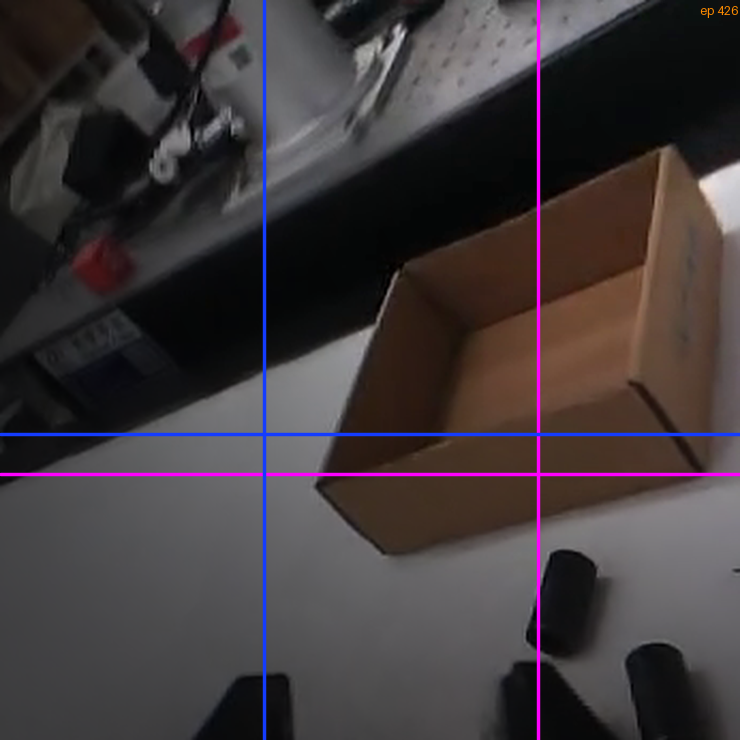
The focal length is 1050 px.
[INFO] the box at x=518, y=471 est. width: 6 inches
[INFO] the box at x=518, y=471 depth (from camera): 15 inches
